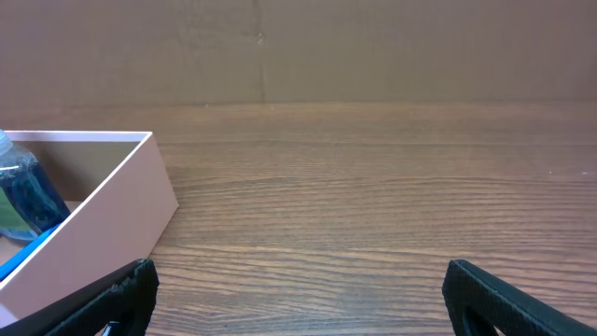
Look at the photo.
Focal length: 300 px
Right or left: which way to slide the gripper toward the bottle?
Left

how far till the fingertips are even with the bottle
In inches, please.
About 7 in

